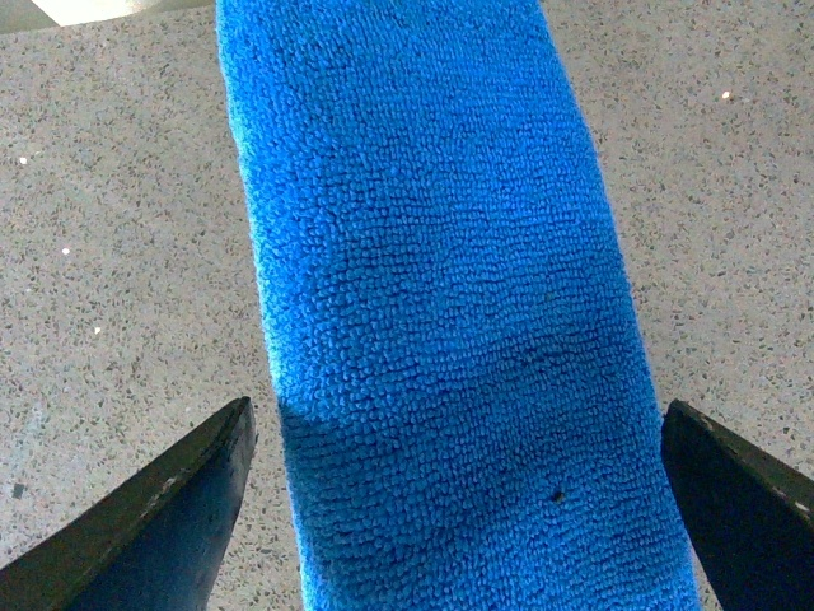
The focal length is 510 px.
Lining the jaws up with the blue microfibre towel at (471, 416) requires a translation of 0.3 cm to the right and 0.4 cm up.
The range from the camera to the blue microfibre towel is 9.7 cm.
